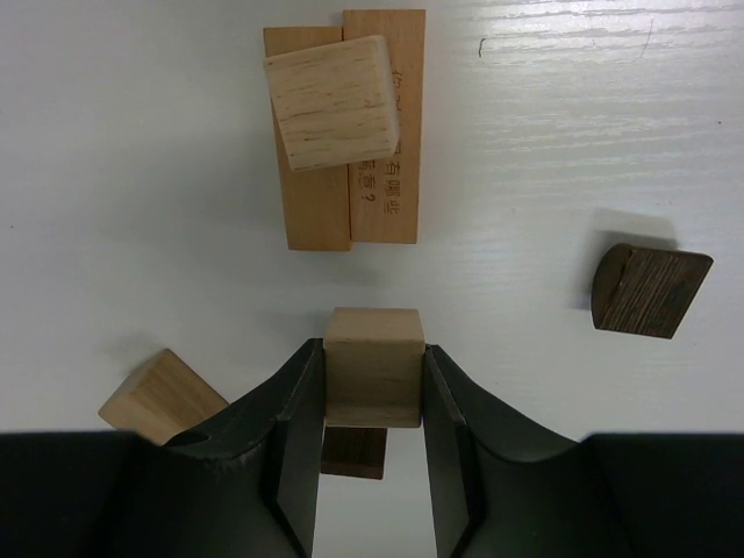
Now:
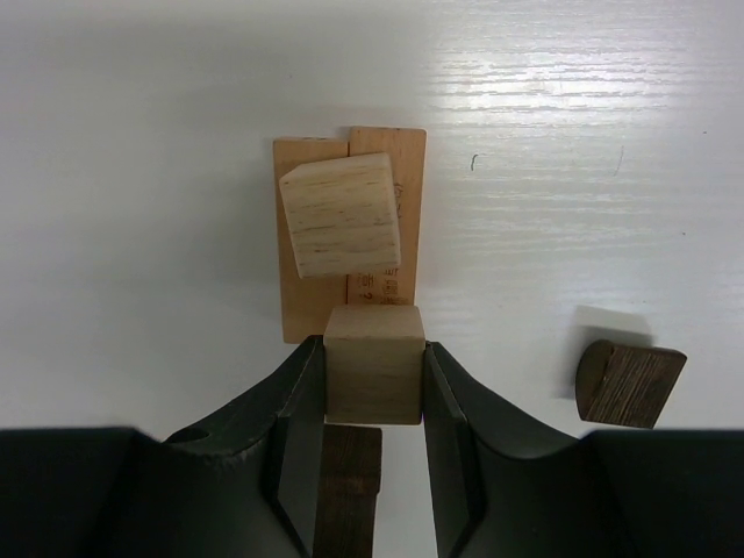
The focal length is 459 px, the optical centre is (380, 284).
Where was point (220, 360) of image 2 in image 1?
[230, 273]
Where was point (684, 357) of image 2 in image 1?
[710, 260]
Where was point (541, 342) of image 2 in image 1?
[555, 249]
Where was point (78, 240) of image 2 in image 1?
[82, 151]
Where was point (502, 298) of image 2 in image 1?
[514, 201]
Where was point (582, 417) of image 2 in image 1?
[597, 326]
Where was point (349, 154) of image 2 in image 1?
[343, 38]
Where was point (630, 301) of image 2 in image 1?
[654, 202]
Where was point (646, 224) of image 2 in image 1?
[676, 113]
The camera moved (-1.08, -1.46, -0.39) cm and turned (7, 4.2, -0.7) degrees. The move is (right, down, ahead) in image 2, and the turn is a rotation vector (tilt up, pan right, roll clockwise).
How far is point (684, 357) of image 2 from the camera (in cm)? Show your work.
In image 1: (710, 260)
Lens distortion: small
Corrected for the turn = (710, 260) rotated by (-7, -4.2, 0.7) degrees = (662, 320)
Parallax in y = 320 − 357 = -37 px
Pixels from centre = 320 − 284 = 36 px
Depth = (focal length × move down − pixels from centre × move ahead) ÷ parallax = (459 × (-1.46) − 36 × (-0.39)) ÷ (-37) = (-670.14 − (-14.04)) ÷ (-37) = -656.1 ÷ (-37) = 17.7 cm
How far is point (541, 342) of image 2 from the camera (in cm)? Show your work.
In image 1: (555, 249)
Lens distortion: small
Corrected for the turn = (555, 249) rotated by (-7, -4.2, 0.7) degrees = (517, 307)
Parallax in y = 307 − 342 = -35 px
Pixels from centre = 307 − 284 = 23 px
Depth = (focal length × move down − pixels from centre × move ahead) ÷ parallax = (459 × (-1.46) − 23 × (-0.39)) ÷ (-35) = (-670.14 − (-8.97)) ÷ (-35) = -661.17 ÷ (-35) = 18.9 cm
